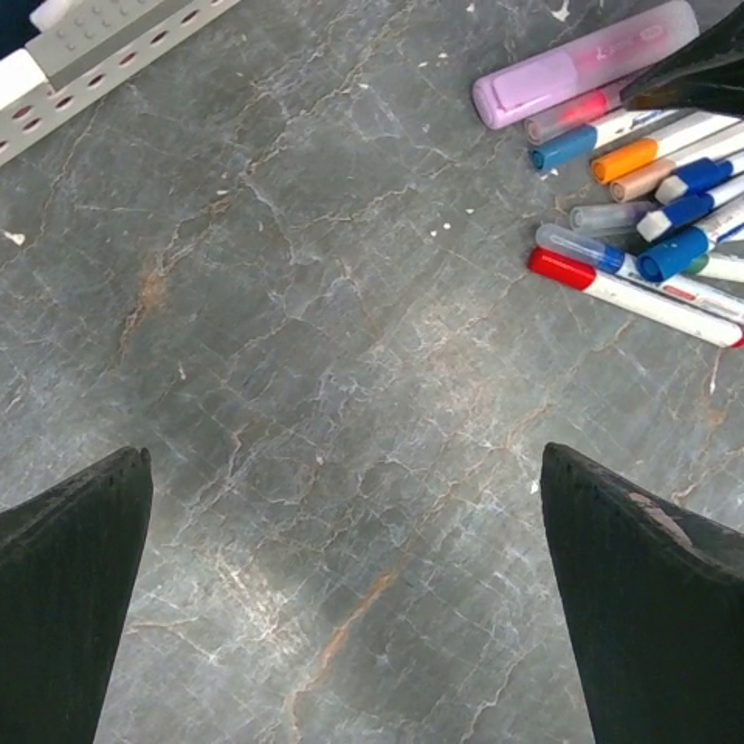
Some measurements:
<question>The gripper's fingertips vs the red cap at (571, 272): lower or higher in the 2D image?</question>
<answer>Lower</answer>
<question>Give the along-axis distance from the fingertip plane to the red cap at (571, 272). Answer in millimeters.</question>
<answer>155 mm</answer>
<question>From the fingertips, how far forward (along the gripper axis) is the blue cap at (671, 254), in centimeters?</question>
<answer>15 cm</answer>
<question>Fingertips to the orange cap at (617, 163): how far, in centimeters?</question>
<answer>24 cm</answer>
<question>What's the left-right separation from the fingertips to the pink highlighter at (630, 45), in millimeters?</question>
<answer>134 mm right</answer>
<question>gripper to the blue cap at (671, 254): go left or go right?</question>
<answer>Right</answer>
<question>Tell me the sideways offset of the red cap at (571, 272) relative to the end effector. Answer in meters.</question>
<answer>0.11 m right</answer>
